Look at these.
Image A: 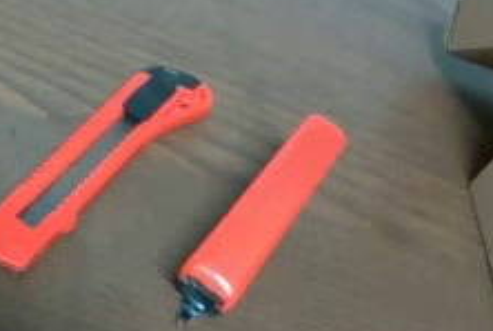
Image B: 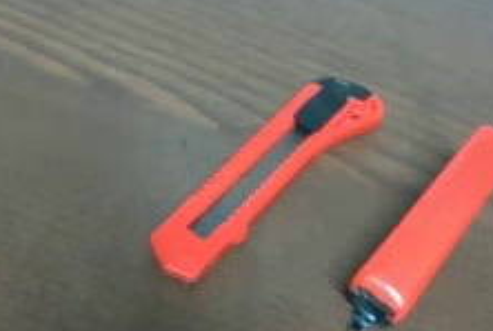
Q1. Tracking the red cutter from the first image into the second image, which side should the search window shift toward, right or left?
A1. right

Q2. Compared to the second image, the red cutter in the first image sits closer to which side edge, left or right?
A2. left

